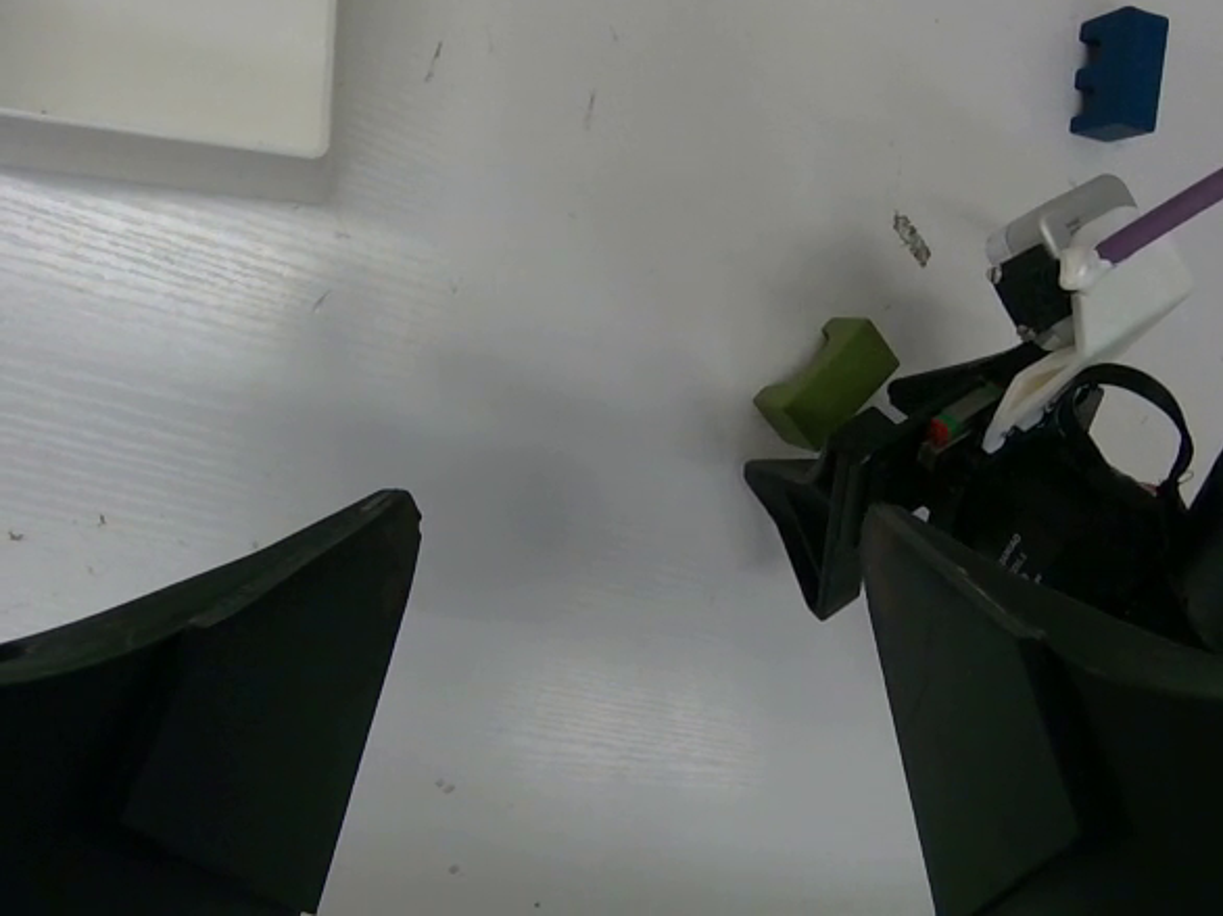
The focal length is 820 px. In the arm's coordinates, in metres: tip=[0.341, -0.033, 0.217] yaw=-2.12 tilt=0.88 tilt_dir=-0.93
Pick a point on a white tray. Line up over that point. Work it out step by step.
White tray: pixel (170, 38)
Going straight down, the gripper lands at: (455, 423)
Error right in the picture ≈ -0.096 m
Error up in the picture ≈ 0.138 m
Picture right, in the arm's axes = (cos(yaw), sin(yaw)) = (cos(-2.12), sin(-2.12)) = (-0.522, -0.853)
Picture up, in the arm's axes = (-sin(yaw), cos(yaw)) = (0.853, -0.522)
Move = error right × picture right + error up × picture up = -0.096 × (-0.522, -0.853) + 0.138 × (0.853, -0.522) = (0.168, 0.010) m
Target = tip + move = (0.341, -0.033) + (0.168, 0.010) = (0.509, -0.023) m
Length of the move = √(0.168² + 0.010²) = 0.168 m
Lined up already (within 0.02 m)? 0.168 ≥ 0.02, so no
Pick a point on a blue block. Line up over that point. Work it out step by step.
Blue block: pixel (1123, 40)
Going straight down, the gripper lands at: (455, 423)
Error right in the picture ≈ 0.333 m
Error up in the picture ≈ 0.191 m
Picture right, in the arm's axes = (cos(yaw), sin(yaw)) = (cos(-2.12), sin(-2.12)) = (-0.522, -0.853)
Picture up, in the arm's axes = (-sin(yaw), cos(yaw)) = (0.853, -0.522)
Move = error right × picture right + error up × picture up = 0.333 × (-0.522, -0.853) + 0.191 × (0.853, -0.522) = (-0.011, -0.384) m
Target = tip + move = (0.341, -0.033) + (-0.011, -0.384) = (0.330, -0.417) m
Length of the move = √((-0.011)² + (-0.384)²) = 0.384 m
Lined up already (within 0.02 m)? 0.384 ≥ 0.02, so no
